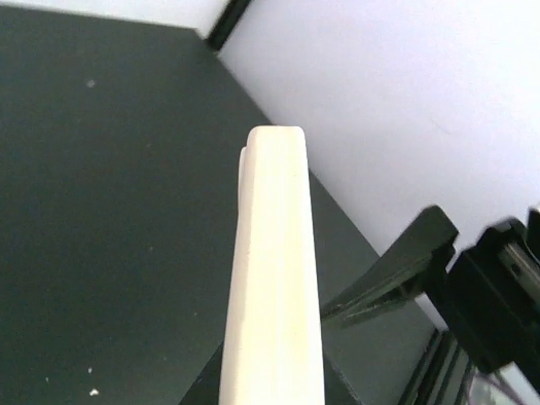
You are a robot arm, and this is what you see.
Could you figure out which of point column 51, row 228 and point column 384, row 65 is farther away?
Point column 384, row 65 lies farther out.
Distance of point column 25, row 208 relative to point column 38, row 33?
It comes to 270 millimeters.
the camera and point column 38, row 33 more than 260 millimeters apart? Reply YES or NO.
YES
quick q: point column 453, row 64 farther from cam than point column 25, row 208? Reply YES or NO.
YES
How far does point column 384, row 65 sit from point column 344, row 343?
They're about 451 millimeters apart.
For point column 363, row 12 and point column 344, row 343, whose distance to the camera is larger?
I'd go with point column 363, row 12.
